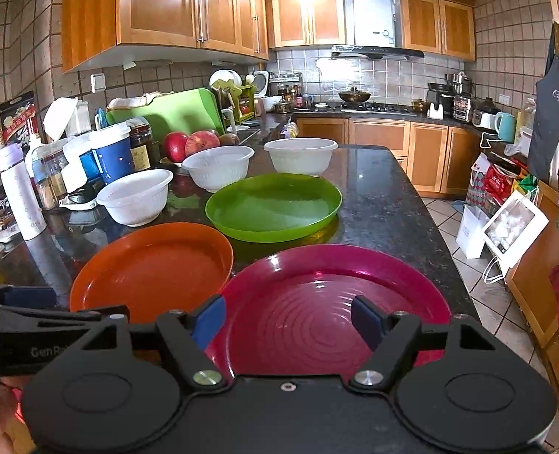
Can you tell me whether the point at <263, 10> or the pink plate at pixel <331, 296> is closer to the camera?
the pink plate at pixel <331, 296>
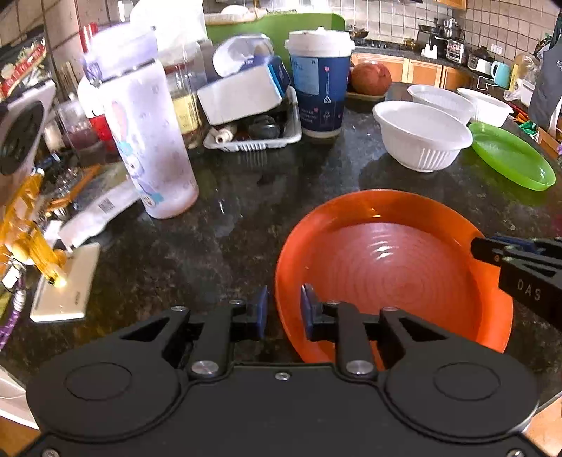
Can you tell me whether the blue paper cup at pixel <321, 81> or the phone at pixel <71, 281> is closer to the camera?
the phone
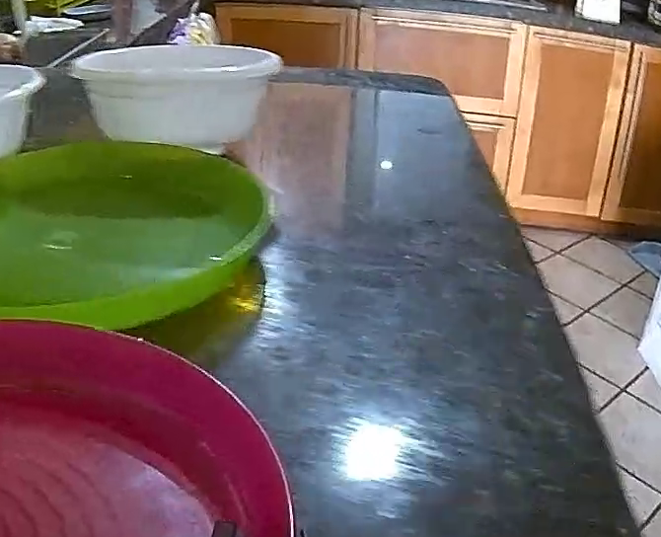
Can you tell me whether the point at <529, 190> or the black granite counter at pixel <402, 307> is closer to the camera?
the black granite counter at pixel <402, 307>
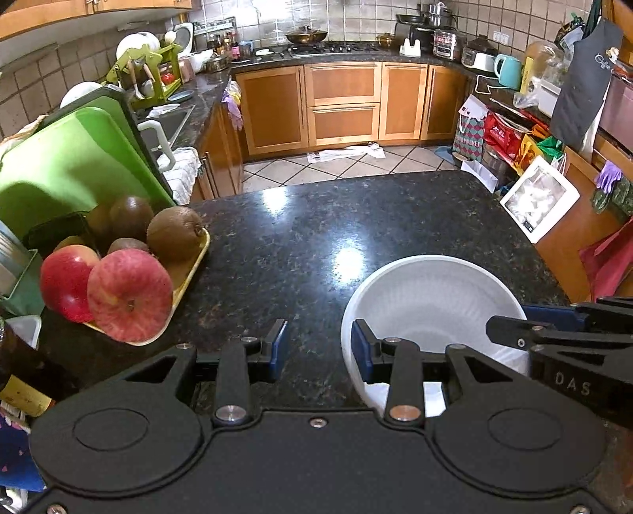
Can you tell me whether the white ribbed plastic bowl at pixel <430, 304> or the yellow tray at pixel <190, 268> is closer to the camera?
the white ribbed plastic bowl
